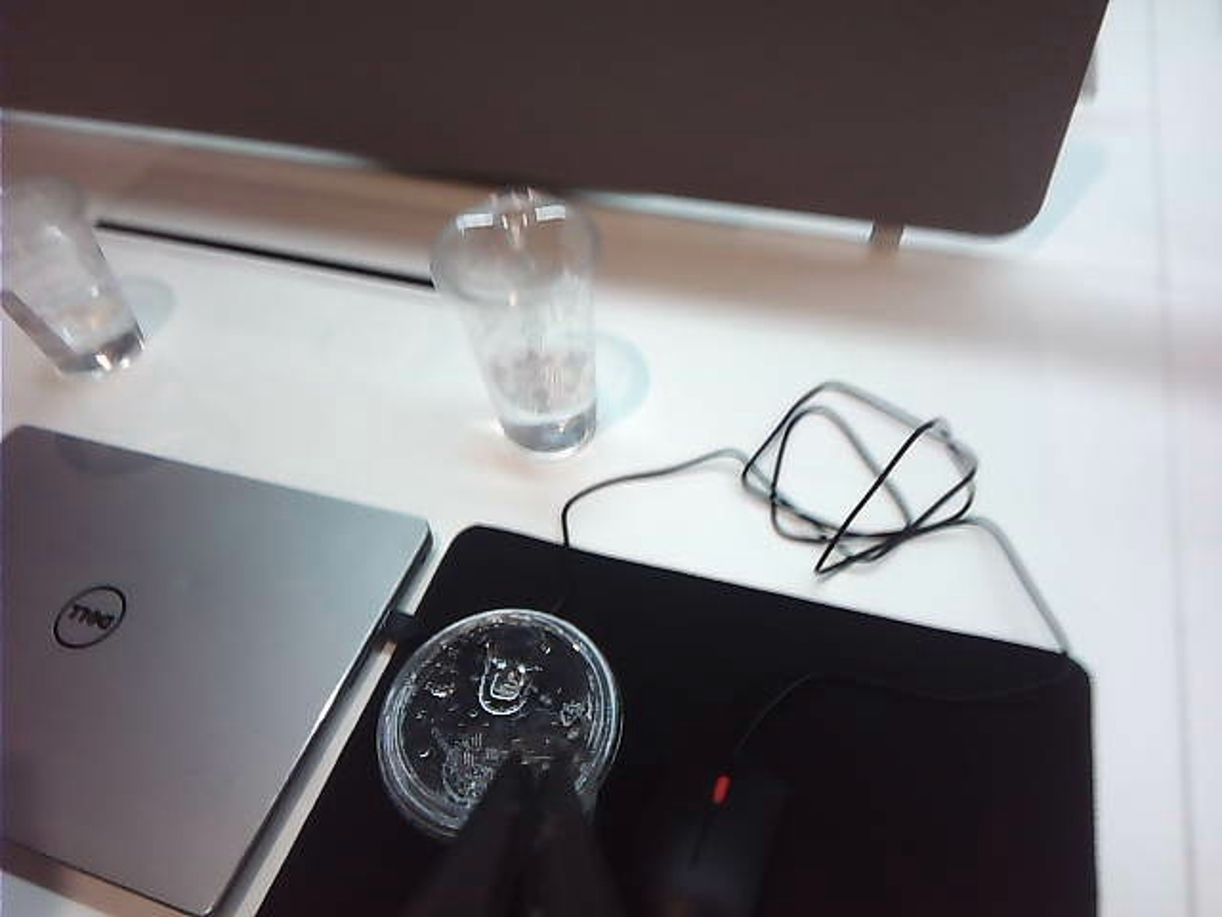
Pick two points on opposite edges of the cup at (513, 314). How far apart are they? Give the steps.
Real size: about 15.4 cm
Endpoints: (511, 437), (516, 189)
Apparent size = sqrt((516 - 511)^2 + (437 - 189)^2) = 248 px
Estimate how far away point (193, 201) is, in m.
0.81
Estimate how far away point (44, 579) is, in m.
0.52
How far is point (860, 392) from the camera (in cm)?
59.2
